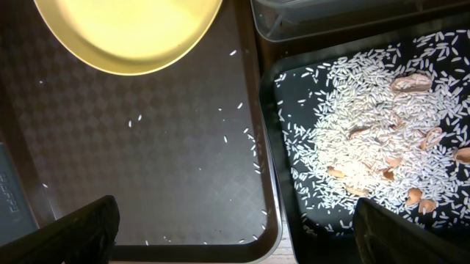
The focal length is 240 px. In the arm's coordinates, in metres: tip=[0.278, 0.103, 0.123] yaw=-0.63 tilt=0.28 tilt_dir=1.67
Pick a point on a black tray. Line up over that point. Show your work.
Black tray: at (325, 248)
Spot straight below the gripper: (260, 138)
Error right in the image ≈ 0.066 m
Error up in the image ≈ -0.107 m
Image right, in the arm's axes = (cos(yaw), sin(yaw)) = (cos(-0.63), sin(-0.63)) = (0.808, -0.589)
Image up, in the arm's axes = (-sin(yaw), cos(yaw)) = (0.589, 0.808)
Move = error right * image right + error up * image up = 0.066 * (0.808, -0.589) + (-0.107) * (0.589, 0.808) = (-0.010, -0.125) m
Goal = tip + move = (0.278, 0.103) + (-0.010, -0.125) = (0.268, -0.022) m
Length of the move = sqrt((-0.010)^2 + (-0.125)^2) = 0.125 m
Already lined up (within 0.02 m)? 0.125 >= 0.02, so no
